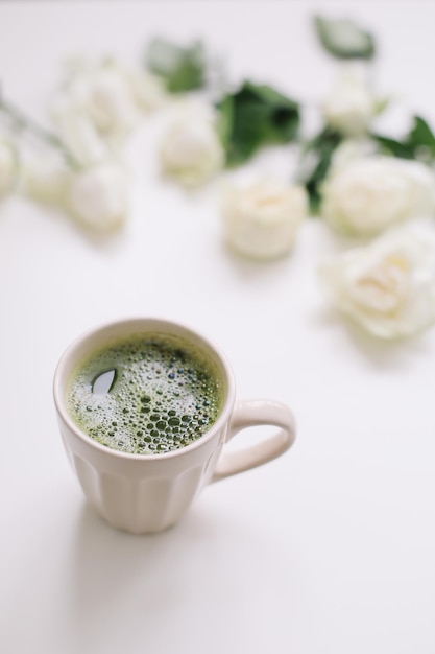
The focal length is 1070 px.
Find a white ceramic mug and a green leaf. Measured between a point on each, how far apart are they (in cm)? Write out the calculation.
White ceramic mug: at (172, 470), depth ≈ 47.6 cm
Green leaf: at (255, 120), depth ≈ 77.2 cm
Offset in the image plane ≈ 21.8 cm
Depth offset = 77.2 - 47.6 = 29.6 cm
Distance = √(offset in the image plane² + depth offset²) = √(21.8² + 29.6²) = 36.8 cm
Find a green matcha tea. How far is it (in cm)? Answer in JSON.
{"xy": [146, 394], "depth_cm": 50.9}
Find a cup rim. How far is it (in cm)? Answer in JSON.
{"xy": [176, 330], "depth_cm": 52.0}
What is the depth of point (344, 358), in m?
0.634
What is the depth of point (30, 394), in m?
0.593
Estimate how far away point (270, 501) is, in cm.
55.8
